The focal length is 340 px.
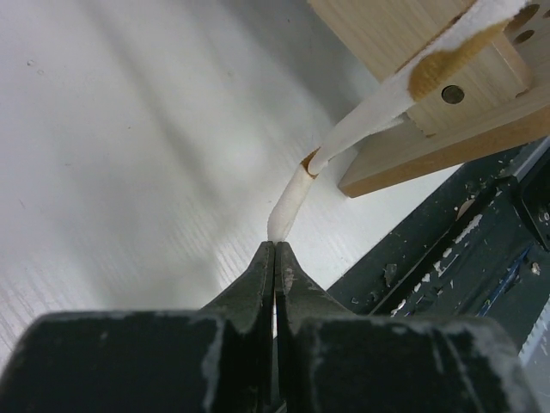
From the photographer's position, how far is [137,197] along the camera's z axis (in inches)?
6.87

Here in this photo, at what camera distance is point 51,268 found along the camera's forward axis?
0.152 m

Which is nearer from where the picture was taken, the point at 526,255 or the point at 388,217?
the point at 388,217

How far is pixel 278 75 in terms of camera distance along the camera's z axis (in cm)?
23.0

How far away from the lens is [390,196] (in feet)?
0.842

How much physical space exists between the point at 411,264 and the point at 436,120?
132 mm

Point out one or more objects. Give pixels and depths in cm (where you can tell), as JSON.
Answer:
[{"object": "footboard", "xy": [447, 129], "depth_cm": 16.7}, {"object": "quilt", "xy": [296, 194]}]

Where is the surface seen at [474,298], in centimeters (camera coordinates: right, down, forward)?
(16.1, 7.7, 27.4)

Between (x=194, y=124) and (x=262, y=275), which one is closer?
(x=262, y=275)

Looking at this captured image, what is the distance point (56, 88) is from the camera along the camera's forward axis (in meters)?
0.167

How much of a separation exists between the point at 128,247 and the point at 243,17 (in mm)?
167

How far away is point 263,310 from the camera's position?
0.078 metres

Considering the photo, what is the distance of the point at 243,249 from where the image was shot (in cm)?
19.5

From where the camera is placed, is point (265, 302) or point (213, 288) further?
point (213, 288)

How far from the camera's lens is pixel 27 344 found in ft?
0.105

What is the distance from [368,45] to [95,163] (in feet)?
0.479

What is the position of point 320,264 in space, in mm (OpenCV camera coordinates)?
(26, 38, 217)

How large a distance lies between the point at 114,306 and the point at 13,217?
0.060m
